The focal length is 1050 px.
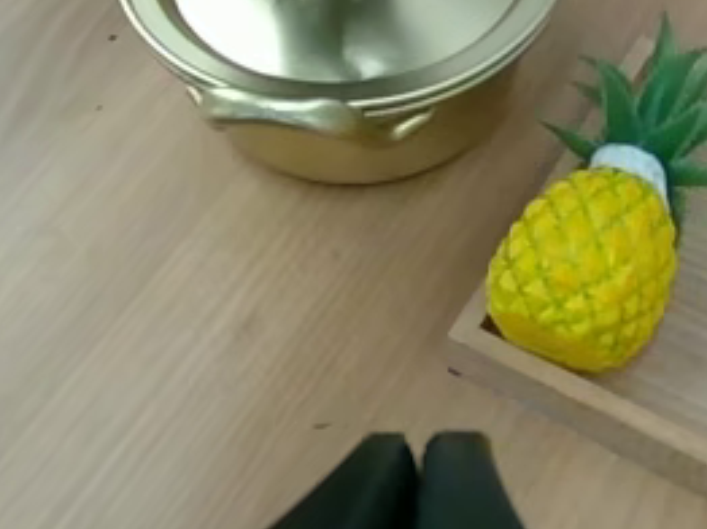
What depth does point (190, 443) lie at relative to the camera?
37.7 centimetres

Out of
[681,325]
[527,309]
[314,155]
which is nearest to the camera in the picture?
[527,309]

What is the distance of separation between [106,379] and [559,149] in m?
0.193

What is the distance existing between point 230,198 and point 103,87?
0.084 meters

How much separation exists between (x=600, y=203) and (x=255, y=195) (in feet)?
0.503

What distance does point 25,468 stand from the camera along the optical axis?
0.380 meters

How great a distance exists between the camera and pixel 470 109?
39.2 centimetres

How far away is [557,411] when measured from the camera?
0.356 metres

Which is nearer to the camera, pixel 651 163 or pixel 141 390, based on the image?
pixel 651 163

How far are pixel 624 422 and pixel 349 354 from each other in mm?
104

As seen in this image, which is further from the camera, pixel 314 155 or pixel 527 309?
pixel 314 155

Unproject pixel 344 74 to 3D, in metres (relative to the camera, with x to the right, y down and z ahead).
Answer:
(-0.003, -0.065, 0.362)

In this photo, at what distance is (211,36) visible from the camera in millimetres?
381

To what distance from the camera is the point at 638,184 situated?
338 mm

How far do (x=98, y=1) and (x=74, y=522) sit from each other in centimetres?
24.1

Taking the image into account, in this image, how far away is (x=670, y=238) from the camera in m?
0.334

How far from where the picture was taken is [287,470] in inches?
14.45

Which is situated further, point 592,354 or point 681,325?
point 681,325

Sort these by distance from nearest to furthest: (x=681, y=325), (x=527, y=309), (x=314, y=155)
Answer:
(x=527, y=309) < (x=681, y=325) < (x=314, y=155)

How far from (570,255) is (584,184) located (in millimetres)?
30

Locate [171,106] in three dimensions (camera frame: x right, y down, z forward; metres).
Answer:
(-0.075, -0.067, 0.458)

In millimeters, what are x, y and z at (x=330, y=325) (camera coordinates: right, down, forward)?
(-7, 22, 394)

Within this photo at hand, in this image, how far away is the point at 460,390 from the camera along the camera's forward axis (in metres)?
0.375
